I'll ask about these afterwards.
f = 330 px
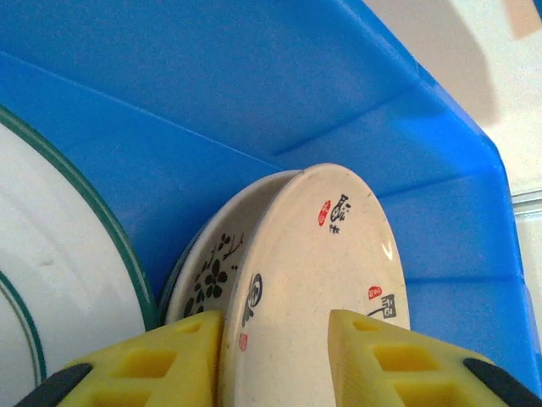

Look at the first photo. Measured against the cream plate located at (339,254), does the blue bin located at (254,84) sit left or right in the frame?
left

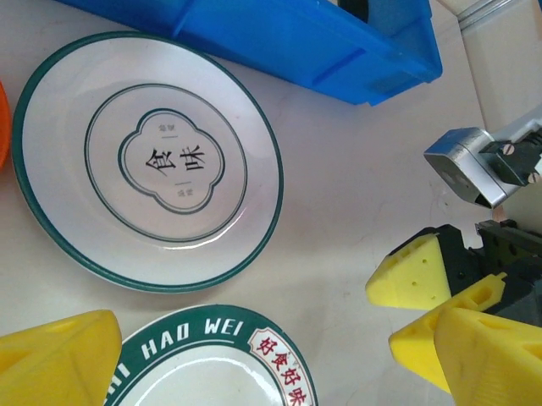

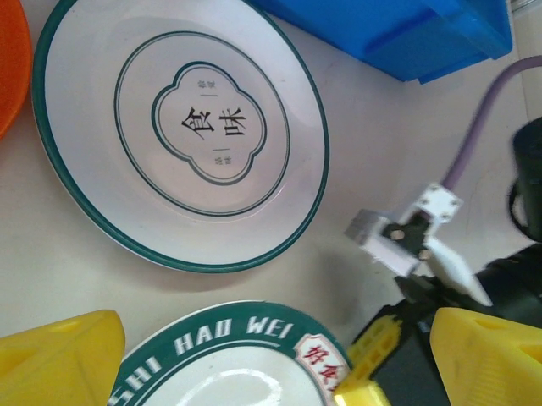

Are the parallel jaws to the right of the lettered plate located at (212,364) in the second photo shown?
Yes

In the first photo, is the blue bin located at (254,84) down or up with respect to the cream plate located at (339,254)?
up

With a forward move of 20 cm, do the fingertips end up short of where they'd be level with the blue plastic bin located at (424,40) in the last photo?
Yes

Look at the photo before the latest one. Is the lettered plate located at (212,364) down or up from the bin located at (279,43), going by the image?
down

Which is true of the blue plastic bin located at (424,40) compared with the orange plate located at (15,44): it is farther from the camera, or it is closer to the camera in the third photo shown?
farther

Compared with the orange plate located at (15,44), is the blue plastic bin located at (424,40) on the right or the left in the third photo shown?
right

